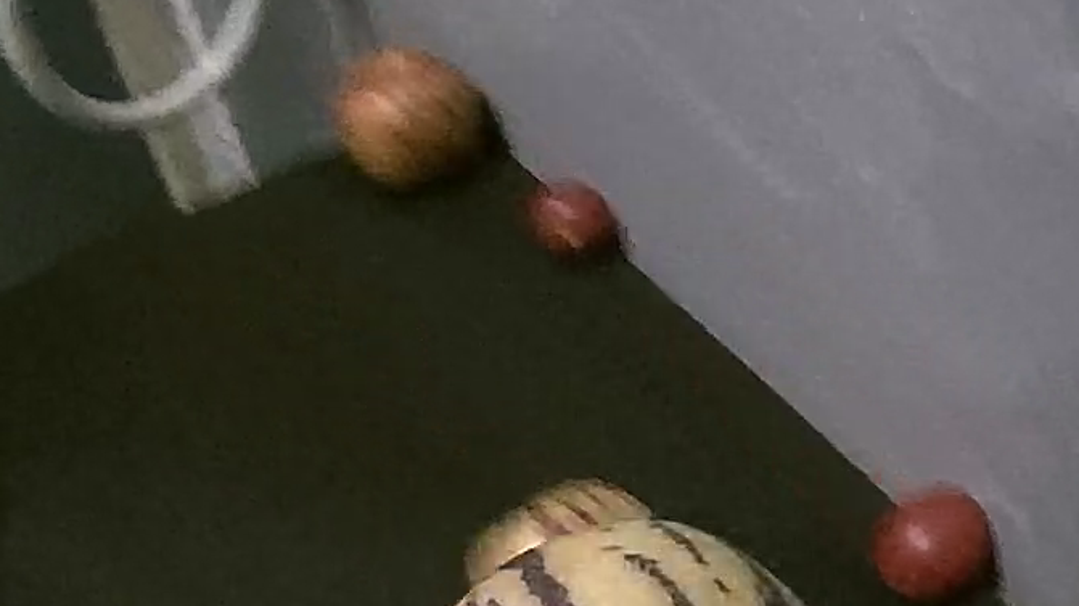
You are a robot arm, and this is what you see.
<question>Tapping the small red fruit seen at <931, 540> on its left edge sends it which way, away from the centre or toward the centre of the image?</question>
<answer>Away from the centre</answer>
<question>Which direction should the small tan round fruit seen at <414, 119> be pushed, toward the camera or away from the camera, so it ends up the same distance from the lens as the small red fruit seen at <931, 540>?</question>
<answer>Toward the camera</answer>
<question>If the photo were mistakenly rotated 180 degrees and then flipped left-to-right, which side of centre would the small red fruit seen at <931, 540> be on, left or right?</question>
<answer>Right</answer>
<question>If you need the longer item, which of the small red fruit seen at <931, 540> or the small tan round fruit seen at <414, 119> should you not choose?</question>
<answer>The small red fruit</answer>
